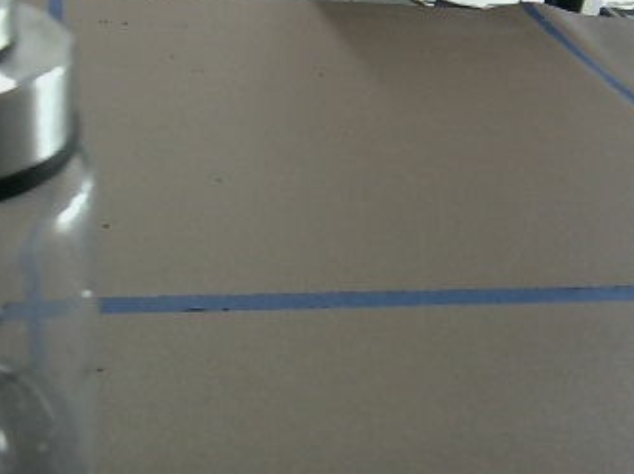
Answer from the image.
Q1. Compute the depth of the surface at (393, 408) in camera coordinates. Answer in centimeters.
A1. 32.5cm.

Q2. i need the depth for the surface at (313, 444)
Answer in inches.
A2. It's 11.9in away.

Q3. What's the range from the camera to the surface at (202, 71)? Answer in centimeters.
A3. It's about 56.0cm away.

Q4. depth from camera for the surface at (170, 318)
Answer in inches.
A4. About 13.6in from the camera.

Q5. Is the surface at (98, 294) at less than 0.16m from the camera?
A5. nope

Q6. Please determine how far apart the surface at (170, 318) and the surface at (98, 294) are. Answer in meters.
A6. Close to 0.032m.

